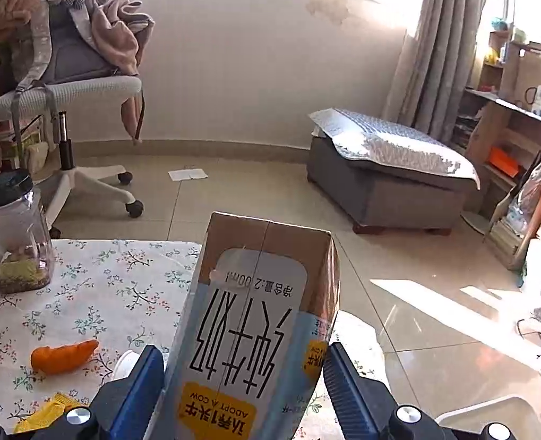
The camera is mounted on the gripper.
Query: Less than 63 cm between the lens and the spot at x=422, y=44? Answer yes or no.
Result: No.
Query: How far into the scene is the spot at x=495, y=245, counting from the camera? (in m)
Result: 1.309 m.
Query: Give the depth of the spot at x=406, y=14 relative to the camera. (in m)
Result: 1.513 m.
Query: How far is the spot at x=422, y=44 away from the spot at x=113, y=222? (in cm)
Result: 165.7 cm.
